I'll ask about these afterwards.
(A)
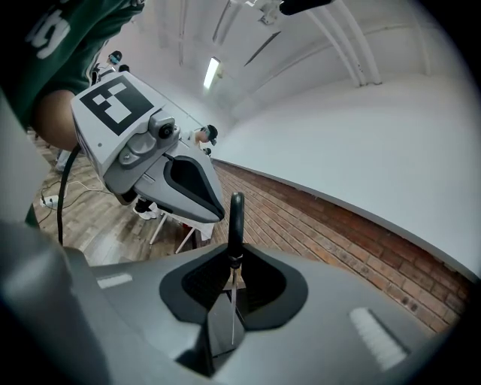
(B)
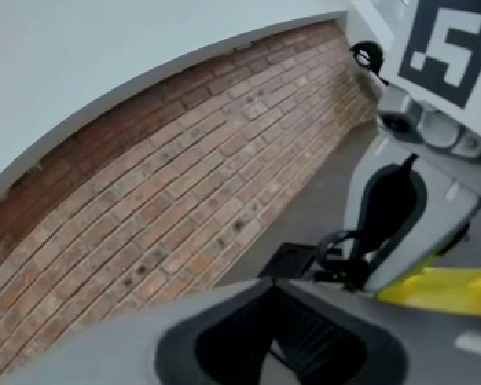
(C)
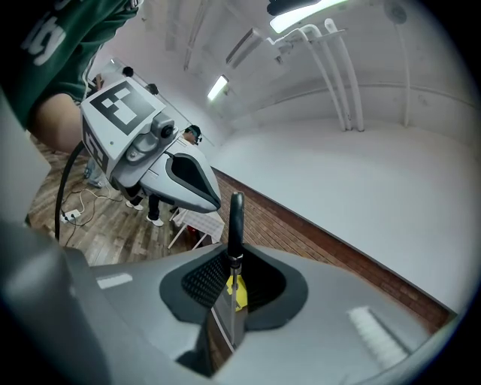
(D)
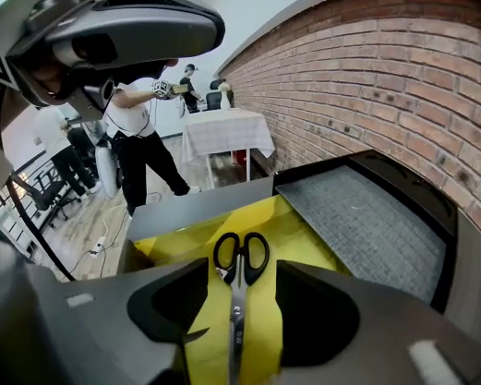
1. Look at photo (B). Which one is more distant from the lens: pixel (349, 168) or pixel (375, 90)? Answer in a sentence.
My answer is pixel (375, 90).
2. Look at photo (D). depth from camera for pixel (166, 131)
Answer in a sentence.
It's roughly 350.2 centimeters from the lens.
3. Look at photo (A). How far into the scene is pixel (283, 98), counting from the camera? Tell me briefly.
About 196.4 centimeters from the camera.
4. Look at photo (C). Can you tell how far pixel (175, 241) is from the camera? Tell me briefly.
169.8 centimeters, roughly.
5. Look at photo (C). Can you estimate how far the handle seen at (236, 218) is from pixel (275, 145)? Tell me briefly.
Close to 227.9 centimeters.
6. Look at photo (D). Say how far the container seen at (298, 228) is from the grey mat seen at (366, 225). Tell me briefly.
~9.1 centimeters
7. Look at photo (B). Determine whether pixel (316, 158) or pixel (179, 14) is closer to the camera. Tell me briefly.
Going with pixel (179, 14).
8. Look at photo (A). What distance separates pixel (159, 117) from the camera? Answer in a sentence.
That's 8.8 centimeters.
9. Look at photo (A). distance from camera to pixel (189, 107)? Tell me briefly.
Depth: 328.0 centimeters.
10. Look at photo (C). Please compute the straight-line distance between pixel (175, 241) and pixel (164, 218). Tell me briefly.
About 56.7 centimeters.
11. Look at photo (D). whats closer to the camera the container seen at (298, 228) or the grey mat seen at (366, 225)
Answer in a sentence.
The grey mat is the nearer one.
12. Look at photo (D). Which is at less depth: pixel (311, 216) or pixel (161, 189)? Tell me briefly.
Pixel (311, 216), I think.
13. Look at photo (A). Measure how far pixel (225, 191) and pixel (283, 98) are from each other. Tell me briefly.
About 230.1 centimeters.
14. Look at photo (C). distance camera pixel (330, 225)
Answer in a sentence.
It's about 83.2 centimeters away.
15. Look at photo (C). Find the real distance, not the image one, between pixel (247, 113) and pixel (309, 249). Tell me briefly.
~356.3 centimeters
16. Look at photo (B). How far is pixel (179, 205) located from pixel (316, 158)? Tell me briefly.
Straight line: 69.5 centimeters.
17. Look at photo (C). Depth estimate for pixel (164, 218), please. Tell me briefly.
199.6 centimeters or so.
